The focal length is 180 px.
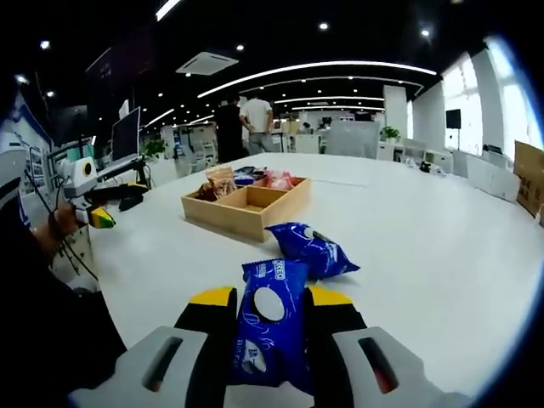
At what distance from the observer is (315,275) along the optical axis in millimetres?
177

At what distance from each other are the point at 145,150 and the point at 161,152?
230 millimetres

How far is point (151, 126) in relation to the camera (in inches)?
182.85

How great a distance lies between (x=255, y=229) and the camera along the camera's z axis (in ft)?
0.867

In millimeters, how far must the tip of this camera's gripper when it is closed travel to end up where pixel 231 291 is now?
46

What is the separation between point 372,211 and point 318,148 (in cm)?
551.8

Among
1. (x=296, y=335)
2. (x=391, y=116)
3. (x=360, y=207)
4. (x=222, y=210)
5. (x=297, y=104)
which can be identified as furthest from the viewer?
(x=297, y=104)

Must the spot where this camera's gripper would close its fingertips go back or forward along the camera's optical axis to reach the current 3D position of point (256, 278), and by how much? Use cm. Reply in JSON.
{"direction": "back", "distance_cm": 2.3}

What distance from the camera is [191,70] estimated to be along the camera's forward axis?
2.495 metres

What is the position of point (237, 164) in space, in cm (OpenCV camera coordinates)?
(-17.4, -22.4, 90.9)

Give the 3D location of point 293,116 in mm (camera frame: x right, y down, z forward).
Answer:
(738, -2952, 5238)

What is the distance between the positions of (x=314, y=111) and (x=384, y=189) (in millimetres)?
5793

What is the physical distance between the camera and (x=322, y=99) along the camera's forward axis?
200.04 inches

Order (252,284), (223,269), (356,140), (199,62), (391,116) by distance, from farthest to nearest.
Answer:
(391,116), (199,62), (356,140), (223,269), (252,284)

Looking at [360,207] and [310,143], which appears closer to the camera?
[360,207]

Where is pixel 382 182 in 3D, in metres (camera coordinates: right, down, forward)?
(0.366, -0.081, 0.500)

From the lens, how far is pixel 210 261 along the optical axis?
0.228m

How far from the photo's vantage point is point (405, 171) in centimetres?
64.3

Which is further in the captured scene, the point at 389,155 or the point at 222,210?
the point at 389,155

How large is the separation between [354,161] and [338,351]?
956 millimetres

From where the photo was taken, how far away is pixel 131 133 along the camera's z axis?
61.2cm

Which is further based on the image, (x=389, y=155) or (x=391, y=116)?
(x=391, y=116)

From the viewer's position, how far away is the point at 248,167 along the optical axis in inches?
16.59

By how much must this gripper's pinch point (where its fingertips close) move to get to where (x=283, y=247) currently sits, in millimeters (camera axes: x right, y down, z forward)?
(4, -5, 91)

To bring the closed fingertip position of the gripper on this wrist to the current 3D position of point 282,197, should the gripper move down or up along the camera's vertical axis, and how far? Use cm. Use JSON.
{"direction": "up", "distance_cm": 7.1}

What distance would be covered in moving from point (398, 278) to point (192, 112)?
20.409 ft

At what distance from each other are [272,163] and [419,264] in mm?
784
